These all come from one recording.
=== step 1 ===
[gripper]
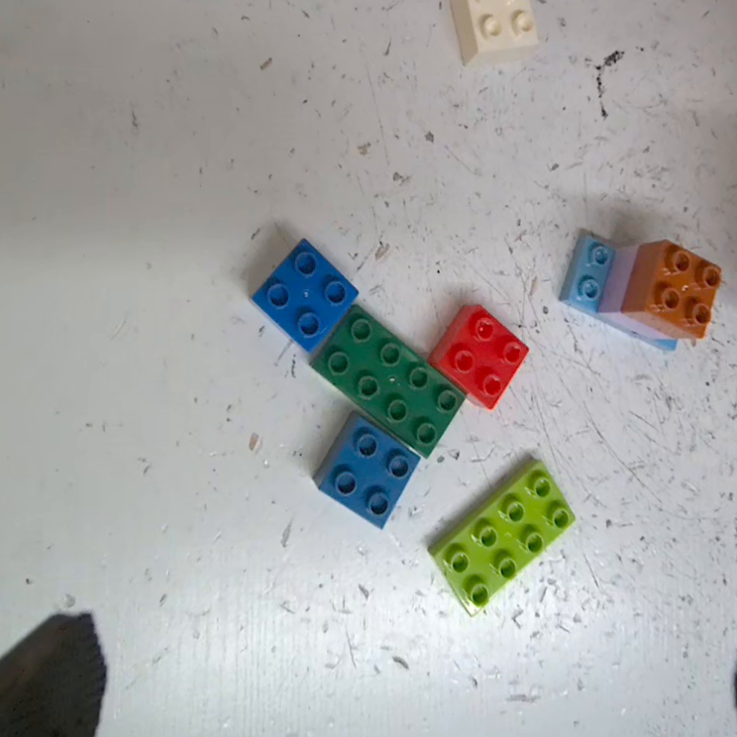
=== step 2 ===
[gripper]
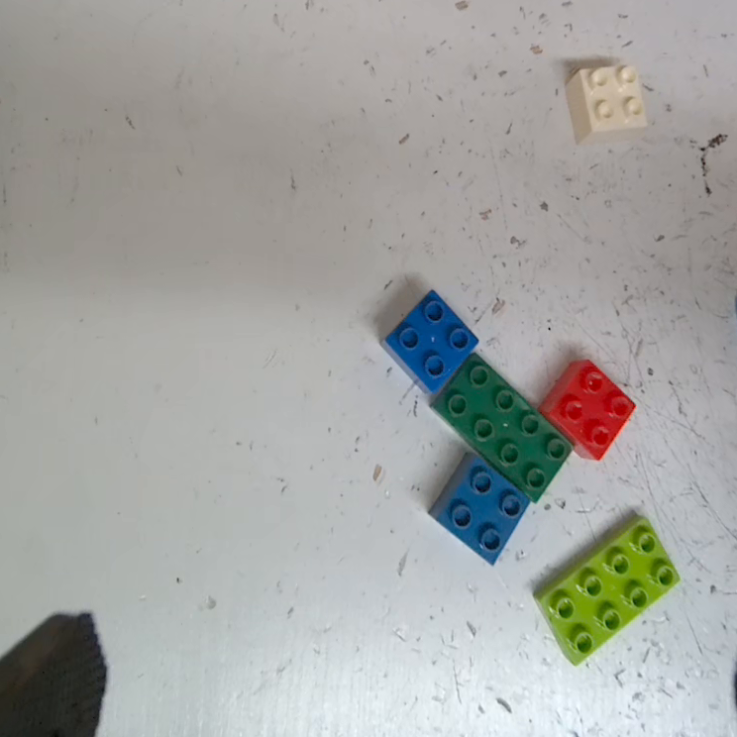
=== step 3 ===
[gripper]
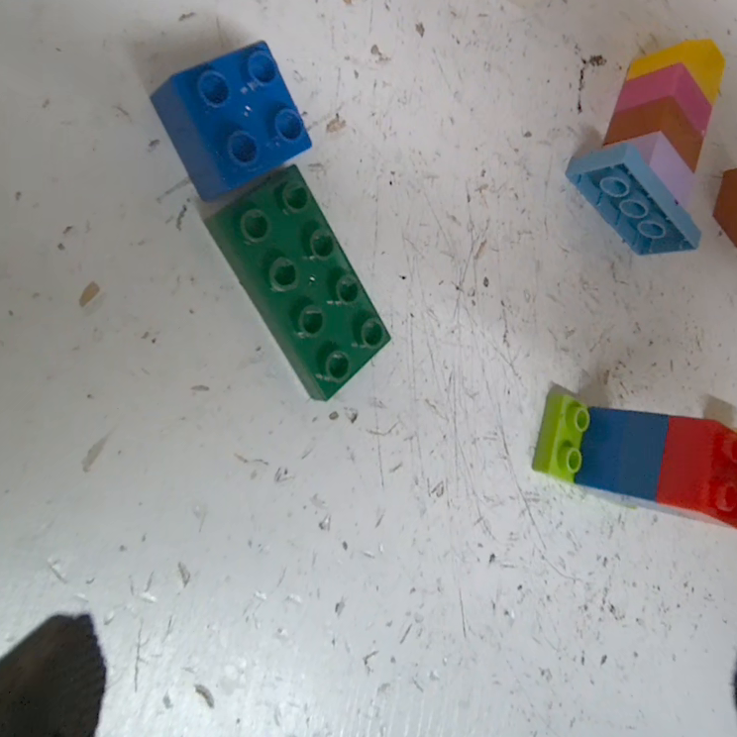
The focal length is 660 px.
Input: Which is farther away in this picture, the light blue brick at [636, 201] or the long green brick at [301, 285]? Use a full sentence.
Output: From the camera's viewpoint, the farther of the light blue brick at [636, 201] and the long green brick at [301, 285] is the light blue brick.
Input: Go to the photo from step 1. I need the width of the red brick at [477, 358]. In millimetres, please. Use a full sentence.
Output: The width across the red brick at [477, 358] works out to 35 mm.
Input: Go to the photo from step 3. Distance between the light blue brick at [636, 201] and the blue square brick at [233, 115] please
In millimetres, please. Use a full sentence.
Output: The light blue brick at [636, 201] and the blue square brick at [233, 115] sit about 186 mm from each other.
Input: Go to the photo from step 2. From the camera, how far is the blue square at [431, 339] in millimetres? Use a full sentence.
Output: The blue square at [431, 339] has a depth from the camera of 297 mm.
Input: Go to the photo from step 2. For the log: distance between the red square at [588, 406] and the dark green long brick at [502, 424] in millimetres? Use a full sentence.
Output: The estimated distance from the dark green long brick at [502, 424] to the red square at [588, 406] is 40 mm.
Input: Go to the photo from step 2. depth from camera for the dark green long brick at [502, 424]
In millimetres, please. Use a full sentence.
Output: The range from the camera to the dark green long brick at [502, 424] is 304 mm.
